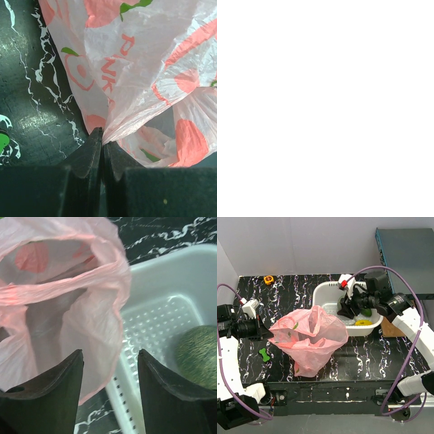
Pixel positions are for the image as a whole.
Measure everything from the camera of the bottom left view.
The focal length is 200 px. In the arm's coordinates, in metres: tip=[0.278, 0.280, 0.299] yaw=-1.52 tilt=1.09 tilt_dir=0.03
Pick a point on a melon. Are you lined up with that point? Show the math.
Melon: at (210, 357)
Going straight down, the gripper lands at: (106, 360)
Offset right in the image ≈ 0.171 m
Offset up in the image ≈ 0.006 m
Image right, in the arm's axes = (cos(yaw), sin(yaw)) = (cos(-1.52), sin(-1.52)) = (0.051, -0.999)
Image up, in the arm's axes = (-sin(yaw), cos(yaw)) = (0.999, 0.051)
Move = offset right × image right + offset up × image up = 0.171 × (0.051, -0.999) + 0.006 × (0.999, 0.051) = (0.015, -0.171) m
New position = tip + move = (0.278, 0.280) + (0.015, -0.171) = (0.293, 0.109) m
Length of the move = √(0.015² + (-0.171)²) = 0.172 m
Lined up (within 0.02 m)? 0.172 ≥ 0.02, so no
